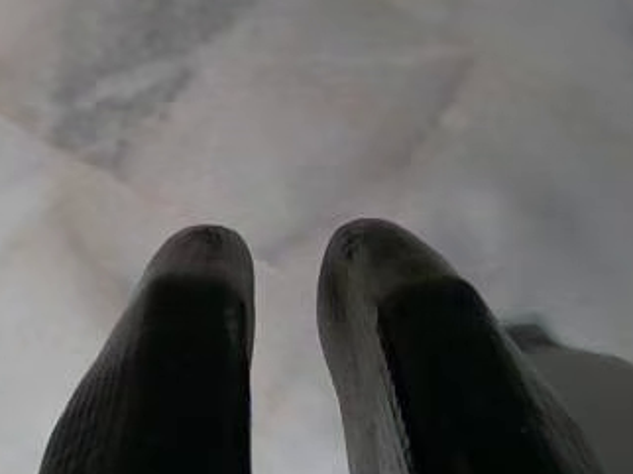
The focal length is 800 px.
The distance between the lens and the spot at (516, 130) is 69.5 centimeters.
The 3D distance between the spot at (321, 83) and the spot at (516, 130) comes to 16.9 centimeters.
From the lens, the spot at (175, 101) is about 69.3 centimeters away.
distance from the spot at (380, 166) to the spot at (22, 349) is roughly 34.9 centimeters
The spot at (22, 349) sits 68.3 centimeters from the camera.
